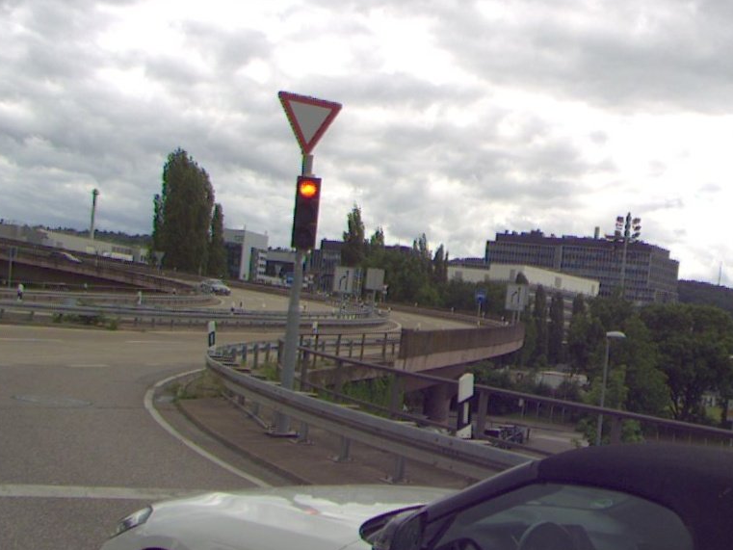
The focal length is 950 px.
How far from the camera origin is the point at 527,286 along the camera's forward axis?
72.9 metres

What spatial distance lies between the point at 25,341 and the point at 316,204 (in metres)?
18.5

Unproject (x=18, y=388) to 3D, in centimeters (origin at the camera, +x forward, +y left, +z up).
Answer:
(1649, 537, -180)

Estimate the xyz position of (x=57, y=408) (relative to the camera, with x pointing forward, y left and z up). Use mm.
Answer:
(14007, 4095, -1806)

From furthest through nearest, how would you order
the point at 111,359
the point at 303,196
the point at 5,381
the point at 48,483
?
the point at 111,359 > the point at 5,381 > the point at 303,196 > the point at 48,483

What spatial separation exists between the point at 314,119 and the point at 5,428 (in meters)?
5.17

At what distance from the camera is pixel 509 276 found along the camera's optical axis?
60684 millimetres

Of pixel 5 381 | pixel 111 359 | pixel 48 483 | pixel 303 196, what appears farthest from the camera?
pixel 111 359

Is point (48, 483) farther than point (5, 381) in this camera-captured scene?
No

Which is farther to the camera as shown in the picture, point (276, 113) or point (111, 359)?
point (111, 359)

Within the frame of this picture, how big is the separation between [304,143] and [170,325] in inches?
1314

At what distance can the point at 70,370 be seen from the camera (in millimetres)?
21286

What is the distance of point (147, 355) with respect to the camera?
93.9 ft

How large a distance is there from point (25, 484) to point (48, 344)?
21248 mm

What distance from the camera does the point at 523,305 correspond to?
198ft

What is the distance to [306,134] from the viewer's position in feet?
43.0

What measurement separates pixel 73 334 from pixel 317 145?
2257 cm

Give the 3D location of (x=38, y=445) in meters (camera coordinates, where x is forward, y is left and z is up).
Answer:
(10.54, 3.28, -1.72)

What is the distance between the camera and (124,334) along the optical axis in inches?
1466

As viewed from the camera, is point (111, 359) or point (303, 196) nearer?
point (303, 196)

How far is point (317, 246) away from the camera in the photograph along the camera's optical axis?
12.7 meters

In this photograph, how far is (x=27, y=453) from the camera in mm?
10041

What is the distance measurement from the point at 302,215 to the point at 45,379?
8.07 metres
